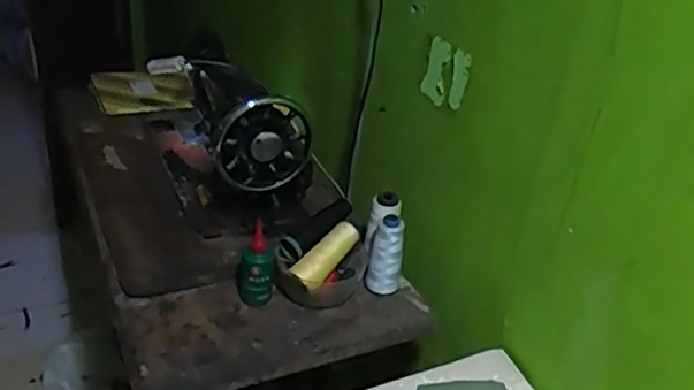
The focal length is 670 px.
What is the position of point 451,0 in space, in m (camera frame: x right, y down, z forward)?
(0.132, -0.244, 0.841)

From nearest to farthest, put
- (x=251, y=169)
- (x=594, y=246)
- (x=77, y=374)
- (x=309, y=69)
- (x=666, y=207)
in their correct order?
(x=666, y=207)
(x=594, y=246)
(x=251, y=169)
(x=309, y=69)
(x=77, y=374)

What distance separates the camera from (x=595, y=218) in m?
0.674

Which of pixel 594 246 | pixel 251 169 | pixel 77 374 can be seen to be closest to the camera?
pixel 594 246

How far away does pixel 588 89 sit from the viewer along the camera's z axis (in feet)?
2.132

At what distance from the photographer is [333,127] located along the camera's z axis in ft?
3.960

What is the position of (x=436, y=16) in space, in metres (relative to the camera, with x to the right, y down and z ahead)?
(0.116, -0.231, 0.866)

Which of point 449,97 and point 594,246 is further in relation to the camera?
point 449,97

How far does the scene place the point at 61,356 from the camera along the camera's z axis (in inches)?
56.75

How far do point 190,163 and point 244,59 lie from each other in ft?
0.913

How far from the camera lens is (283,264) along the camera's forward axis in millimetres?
864

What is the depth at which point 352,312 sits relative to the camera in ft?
2.906

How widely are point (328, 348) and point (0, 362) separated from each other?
1192 millimetres

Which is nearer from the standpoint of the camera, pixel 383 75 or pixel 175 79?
pixel 383 75

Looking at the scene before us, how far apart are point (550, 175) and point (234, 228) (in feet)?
1.494

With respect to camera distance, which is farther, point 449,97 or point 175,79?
point 175,79

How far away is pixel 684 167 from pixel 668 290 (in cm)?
12.2

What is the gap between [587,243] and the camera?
0.688m

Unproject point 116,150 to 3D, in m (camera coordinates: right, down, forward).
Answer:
(-0.380, -0.074, 1.114)

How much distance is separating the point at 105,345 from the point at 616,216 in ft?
4.230

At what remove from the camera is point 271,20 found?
1260 mm

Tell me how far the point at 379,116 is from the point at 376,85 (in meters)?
0.050

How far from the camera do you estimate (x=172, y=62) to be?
3.493 ft
